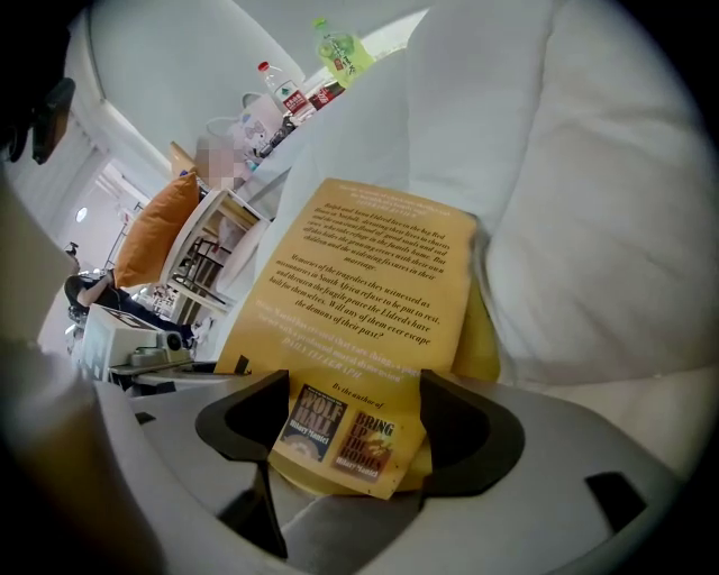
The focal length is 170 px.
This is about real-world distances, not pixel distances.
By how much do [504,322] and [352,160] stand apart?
0.28 meters

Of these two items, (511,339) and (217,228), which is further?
(217,228)

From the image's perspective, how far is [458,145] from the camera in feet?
0.39

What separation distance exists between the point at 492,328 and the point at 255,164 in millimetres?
1134

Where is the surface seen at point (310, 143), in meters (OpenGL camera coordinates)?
(-0.100, 0.296, -0.286)

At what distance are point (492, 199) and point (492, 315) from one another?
0.10 metres

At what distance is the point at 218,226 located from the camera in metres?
0.95

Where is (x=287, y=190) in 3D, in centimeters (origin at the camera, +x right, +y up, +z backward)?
(-16.5, 22.0, -34.6)

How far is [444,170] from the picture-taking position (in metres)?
0.14

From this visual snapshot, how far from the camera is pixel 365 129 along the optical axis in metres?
0.20

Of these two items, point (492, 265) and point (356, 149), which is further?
point (356, 149)

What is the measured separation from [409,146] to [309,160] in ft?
0.70

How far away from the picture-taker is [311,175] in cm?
28.1

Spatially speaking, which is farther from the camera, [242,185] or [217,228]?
[217,228]

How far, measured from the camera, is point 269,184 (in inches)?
27.66

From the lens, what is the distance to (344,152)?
0.759 feet

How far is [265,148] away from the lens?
499mm
